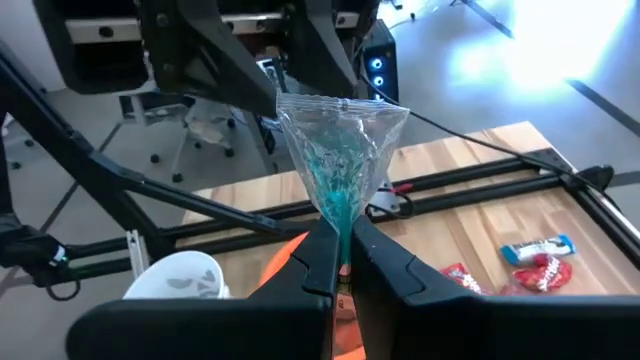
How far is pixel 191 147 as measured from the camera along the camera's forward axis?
8.041 feet

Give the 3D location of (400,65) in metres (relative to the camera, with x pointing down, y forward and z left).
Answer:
(-0.972, 2.815, -0.715)

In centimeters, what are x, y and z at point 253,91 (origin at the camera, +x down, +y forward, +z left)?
(-3.7, 14.1, 2.8)

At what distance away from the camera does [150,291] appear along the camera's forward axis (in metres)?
0.473

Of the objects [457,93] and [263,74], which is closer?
[263,74]

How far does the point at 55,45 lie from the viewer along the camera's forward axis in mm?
139

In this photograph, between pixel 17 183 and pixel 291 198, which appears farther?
pixel 17 183

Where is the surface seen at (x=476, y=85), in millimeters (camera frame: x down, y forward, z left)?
(-667, 2345, -1148)

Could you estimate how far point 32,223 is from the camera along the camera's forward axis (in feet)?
7.238

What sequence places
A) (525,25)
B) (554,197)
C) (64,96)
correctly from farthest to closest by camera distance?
(64,96)
(525,25)
(554,197)

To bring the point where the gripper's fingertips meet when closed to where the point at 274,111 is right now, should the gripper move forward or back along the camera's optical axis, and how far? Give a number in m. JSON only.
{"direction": "forward", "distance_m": 0.029}

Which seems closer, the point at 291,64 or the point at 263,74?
the point at 263,74

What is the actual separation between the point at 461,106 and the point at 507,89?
36.2cm

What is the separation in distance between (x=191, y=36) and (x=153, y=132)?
292.8 cm

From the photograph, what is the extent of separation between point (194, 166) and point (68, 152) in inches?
74.51

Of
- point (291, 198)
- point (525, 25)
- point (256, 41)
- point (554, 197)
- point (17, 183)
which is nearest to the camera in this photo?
point (256, 41)

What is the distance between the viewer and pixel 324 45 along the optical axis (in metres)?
0.167

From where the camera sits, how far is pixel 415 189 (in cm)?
60.3

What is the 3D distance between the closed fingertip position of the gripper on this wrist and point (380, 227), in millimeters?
483

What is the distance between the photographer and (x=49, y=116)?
1.327 ft

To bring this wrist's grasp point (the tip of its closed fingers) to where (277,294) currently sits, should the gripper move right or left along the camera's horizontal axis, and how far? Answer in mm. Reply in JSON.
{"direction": "left", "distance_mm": 18}

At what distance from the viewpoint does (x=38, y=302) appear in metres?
1.741

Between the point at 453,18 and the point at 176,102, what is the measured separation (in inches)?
112.33

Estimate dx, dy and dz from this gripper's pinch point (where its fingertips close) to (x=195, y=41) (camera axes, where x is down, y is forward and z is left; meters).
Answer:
(-0.082, 0.043, 0.068)

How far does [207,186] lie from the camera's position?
2.063m

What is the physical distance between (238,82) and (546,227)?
1.793 ft

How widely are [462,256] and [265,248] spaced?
1.096ft
